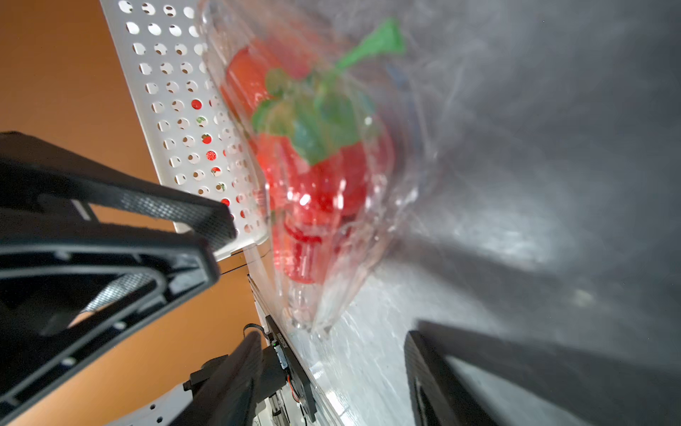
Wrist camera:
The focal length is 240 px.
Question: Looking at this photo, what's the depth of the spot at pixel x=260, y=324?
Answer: 0.703m

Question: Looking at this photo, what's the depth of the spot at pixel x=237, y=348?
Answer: 0.083m

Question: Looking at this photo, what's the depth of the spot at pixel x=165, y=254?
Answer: 0.074m

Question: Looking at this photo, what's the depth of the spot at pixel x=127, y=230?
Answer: 0.071m

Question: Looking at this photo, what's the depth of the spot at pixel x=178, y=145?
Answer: 0.209m

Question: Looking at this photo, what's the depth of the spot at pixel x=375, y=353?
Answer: 0.130m

